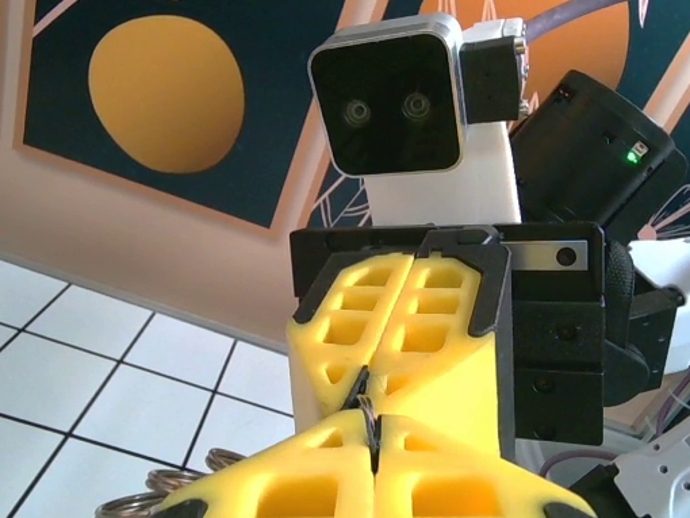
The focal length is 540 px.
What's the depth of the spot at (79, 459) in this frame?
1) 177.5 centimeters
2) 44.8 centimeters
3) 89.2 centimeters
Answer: 2) 44.8 centimeters
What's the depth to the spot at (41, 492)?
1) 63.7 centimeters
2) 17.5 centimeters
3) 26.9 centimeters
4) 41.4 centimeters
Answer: 4) 41.4 centimeters
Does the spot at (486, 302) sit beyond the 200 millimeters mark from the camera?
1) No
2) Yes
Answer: 1) No
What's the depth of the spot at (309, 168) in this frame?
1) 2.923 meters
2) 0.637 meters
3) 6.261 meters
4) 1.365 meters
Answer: 2) 0.637 meters
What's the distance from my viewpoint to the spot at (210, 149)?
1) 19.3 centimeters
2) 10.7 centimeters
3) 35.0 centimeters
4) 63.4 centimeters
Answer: 4) 63.4 centimeters
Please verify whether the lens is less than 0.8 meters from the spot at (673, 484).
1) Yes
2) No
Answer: 1) Yes
